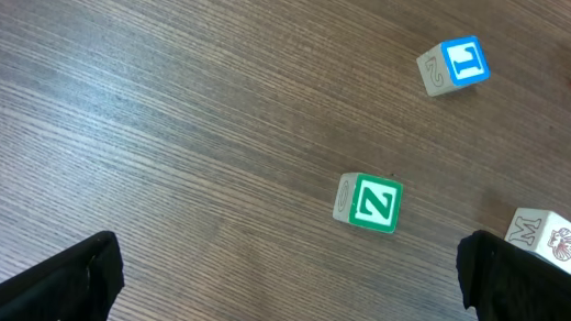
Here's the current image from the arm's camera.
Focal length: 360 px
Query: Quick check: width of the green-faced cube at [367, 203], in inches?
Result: 1.5 inches
